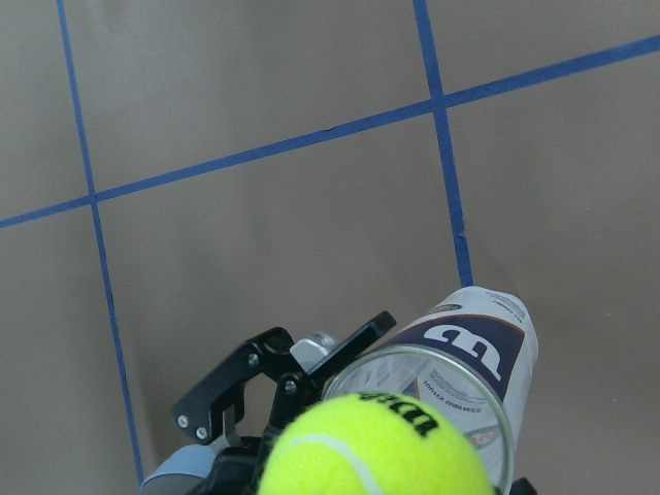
Camera distance of the surface at (385, 430) in inches? Format: JSON
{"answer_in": 4.9}
Which object lies further away from the lens, the surface at (318, 103) or the surface at (5, 358)? Format: JSON
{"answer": "surface at (5, 358)"}
Looking at this photo, what's the depth of the surface at (140, 352) in inches? Format: JSON
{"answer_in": 21.0}
Out of the surface at (550, 288) and the surface at (222, 184), which one is the farther away? Format: JSON
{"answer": "surface at (222, 184)"}
what is distance of the surface at (50, 402) to the camera
[inches] Format: JSON
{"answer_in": 24.0}
Could you tell me how far apart the surface at (550, 288) and the surface at (222, 184) really are in inches? Format: JSON
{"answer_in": 12.0}
